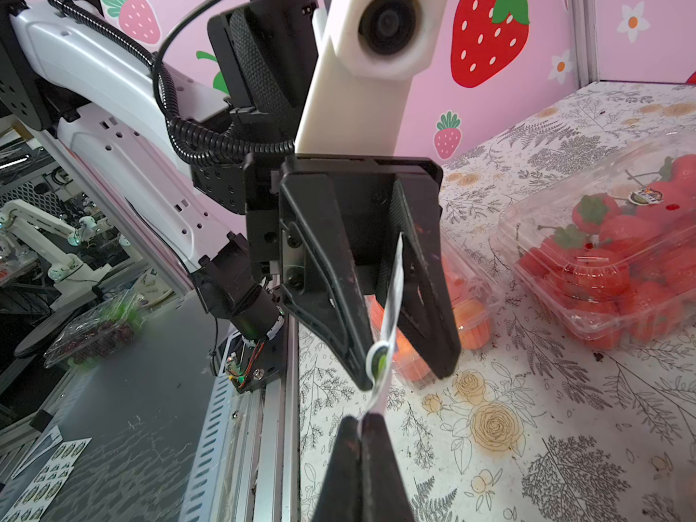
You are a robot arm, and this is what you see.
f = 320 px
- Which one is closer to the lens, the sheet at (392, 298) or the surface at (512, 413), in this image?
- The sheet at (392, 298)
- What distance separates the surface at (588, 259) from the camera? A rough figure will do.
- 27cm
- For my depth test, please say which of the surface at (40, 486) and the surface at (43, 214) is the farther object.
- The surface at (43, 214)
- Tell me the depth offset from the surface at (634, 470) to the surface at (120, 314). A rough figure will do.
- 50cm
- Camera distance of the surface at (450, 225)? A rough figure will do.
- 52cm
- Distance from the surface at (120, 314) to the sheet at (392, 298)? A rough figure will do.
- 77cm
